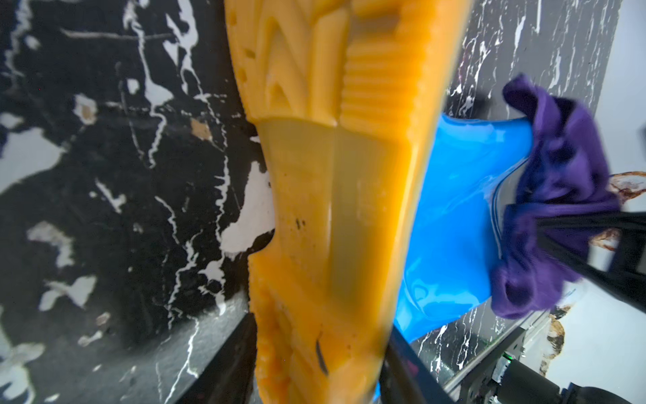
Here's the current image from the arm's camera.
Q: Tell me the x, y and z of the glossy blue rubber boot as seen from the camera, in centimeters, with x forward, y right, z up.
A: (15.1, 11.1, 3.0)
